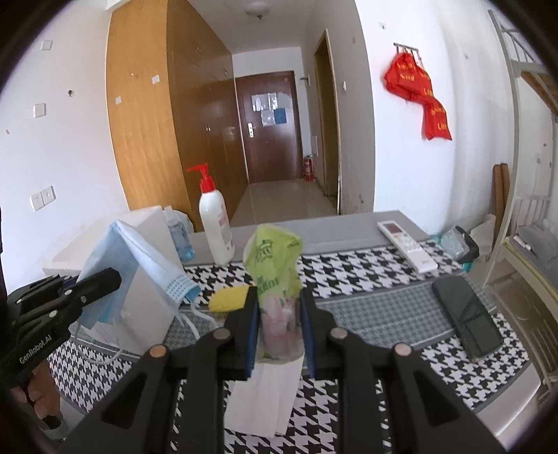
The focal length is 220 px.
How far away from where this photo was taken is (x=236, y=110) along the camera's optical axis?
120.73 inches

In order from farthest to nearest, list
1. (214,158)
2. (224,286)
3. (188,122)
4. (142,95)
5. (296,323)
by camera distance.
(214,158) → (188,122) → (142,95) → (224,286) → (296,323)

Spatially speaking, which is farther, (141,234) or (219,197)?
(219,197)

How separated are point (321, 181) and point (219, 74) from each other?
2.12 metres

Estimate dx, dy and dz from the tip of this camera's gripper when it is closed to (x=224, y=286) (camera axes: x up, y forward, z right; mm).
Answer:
(-50, 234, -97)

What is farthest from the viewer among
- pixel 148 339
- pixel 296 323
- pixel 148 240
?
pixel 148 240

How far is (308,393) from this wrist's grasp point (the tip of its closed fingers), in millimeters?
147

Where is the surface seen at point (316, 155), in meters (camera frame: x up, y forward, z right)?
(1.271, 3.112, 0.570)

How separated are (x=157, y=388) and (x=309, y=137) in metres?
3.92

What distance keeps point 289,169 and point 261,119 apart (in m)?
1.05

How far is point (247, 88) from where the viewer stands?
3013mm

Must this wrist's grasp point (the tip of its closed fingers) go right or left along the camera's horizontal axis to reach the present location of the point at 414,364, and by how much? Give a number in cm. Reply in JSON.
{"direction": "right", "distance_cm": 4.6}

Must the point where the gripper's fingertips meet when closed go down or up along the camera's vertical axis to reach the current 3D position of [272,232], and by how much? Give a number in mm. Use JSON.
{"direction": "up", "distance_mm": 39}

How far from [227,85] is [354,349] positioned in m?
3.39

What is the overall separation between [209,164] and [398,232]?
181.5 cm

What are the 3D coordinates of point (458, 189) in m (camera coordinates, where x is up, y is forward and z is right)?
(0.384, 1.222, 1.419)

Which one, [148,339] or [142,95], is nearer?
[148,339]

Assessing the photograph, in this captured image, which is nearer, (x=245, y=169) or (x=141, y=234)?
(x=141, y=234)

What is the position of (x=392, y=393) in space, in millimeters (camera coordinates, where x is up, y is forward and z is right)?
(-53, 51, 39)

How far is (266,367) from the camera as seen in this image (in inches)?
8.37

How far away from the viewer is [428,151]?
1.11 m

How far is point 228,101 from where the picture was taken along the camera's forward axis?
260.0 cm

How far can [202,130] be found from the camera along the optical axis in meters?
1.66

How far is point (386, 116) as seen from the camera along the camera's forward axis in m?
1.03

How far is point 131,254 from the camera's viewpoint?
139 millimetres

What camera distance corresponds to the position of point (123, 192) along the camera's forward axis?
1344 mm

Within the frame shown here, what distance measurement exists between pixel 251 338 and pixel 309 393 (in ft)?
0.56
